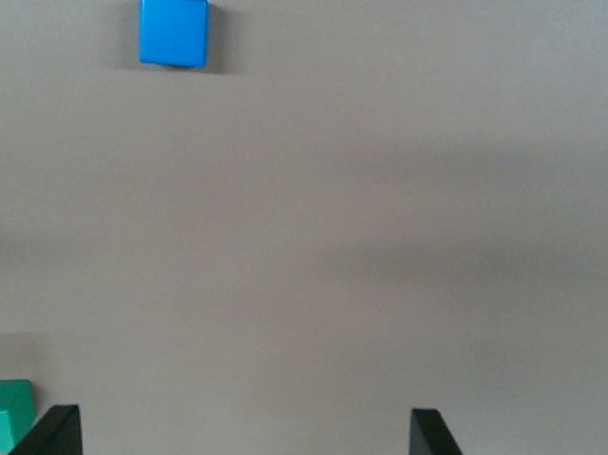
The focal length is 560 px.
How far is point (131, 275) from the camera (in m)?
0.52
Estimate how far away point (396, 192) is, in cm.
51.5
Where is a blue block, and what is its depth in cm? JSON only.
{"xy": [172, 22], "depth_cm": 41.0}
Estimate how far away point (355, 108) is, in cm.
48.8
